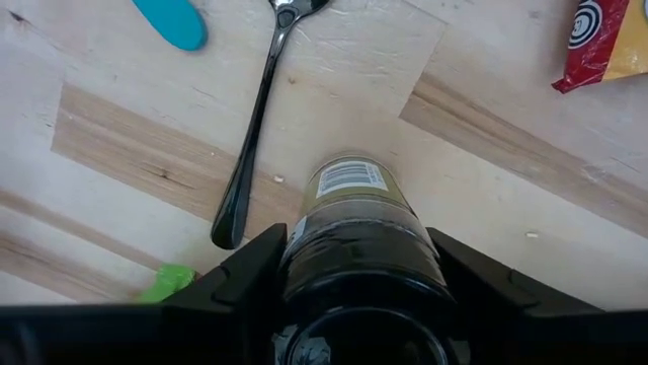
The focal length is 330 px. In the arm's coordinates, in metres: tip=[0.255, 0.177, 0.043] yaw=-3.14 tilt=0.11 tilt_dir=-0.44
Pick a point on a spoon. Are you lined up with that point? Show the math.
Spoon: at (287, 16)
Going straight down, the gripper lands at: (356, 240)
Gap right in the image ≈ -0.033 m
Gap up in the image ≈ 0.075 m
Image right, in the arm's axes = (cos(yaw), sin(yaw)) = (cos(-3.14), sin(-3.14)) = (-1.000, -0.002)
Image up, in the arm's axes = (-sin(yaw), cos(yaw)) = (0.002, -1.000)
Move = gap right · image right + gap up · image up = -0.033 · (-1.000, -0.002) + 0.075 · (0.002, -1.000) = (0.033, -0.075) m
New position = tip + move = (0.255, 0.177) + (0.033, -0.075) = (0.288, 0.102) m
Length of the move = √(0.033² + (-0.075)²) = 0.082 m
Lined up (within 0.02 m)? 0.082 ≥ 0.02, so no
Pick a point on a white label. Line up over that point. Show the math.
White label: at (351, 173)
Going straight down, the gripper lands at: (356, 240)
Gap right in the image ≈ -0.003 m
Gap up in the image ≈ 0.017 m
Image right, in the arm's axes = (cos(yaw), sin(yaw)) = (cos(-3.14), sin(-3.14)) = (-1.000, -0.002)
Image up, in the arm's axes = (-sin(yaw), cos(yaw)) = (0.002, -1.000)
Move = gap right · image right + gap up · image up = -0.003 · (-1.000, -0.002) + 0.017 · (0.002, -1.000) = (0.003, -0.017) m
New position = tip + move = (0.255, 0.177) + (0.003, -0.017) = (0.258, 0.160) m
Length of the move = √(0.003² + (-0.017)²) = 0.017 m
Already lined up (within 0.02 m)? 0.017 < 0.02, so yes
